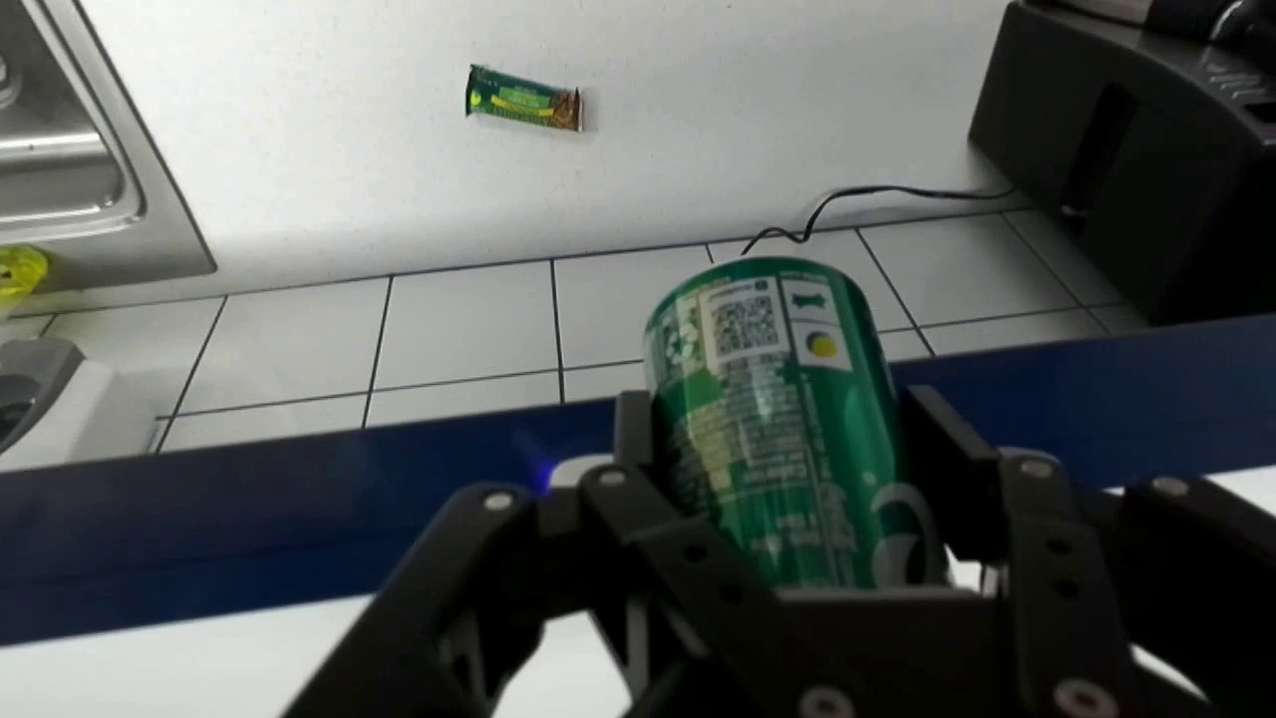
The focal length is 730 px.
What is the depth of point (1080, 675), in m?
0.072
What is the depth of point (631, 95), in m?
0.803
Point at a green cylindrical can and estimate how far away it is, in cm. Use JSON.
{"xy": [769, 380], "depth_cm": 14.5}
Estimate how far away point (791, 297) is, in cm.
15.6
